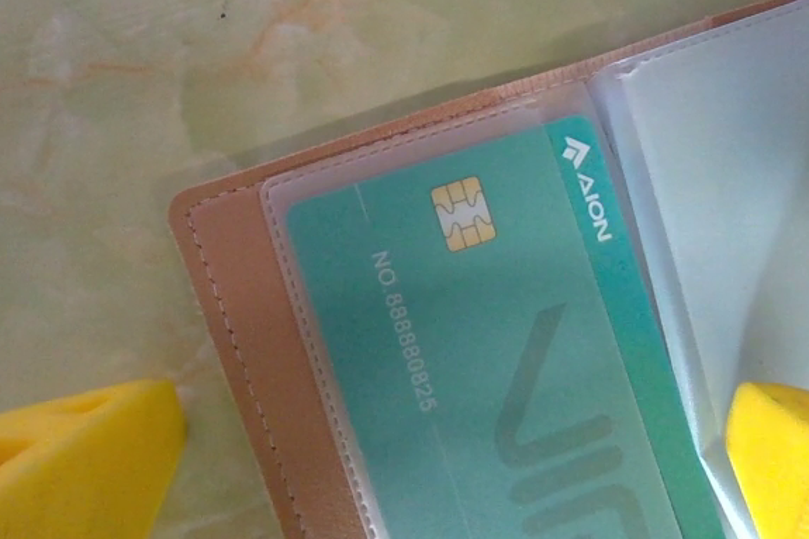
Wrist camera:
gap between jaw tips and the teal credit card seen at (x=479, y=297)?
1.5cm.

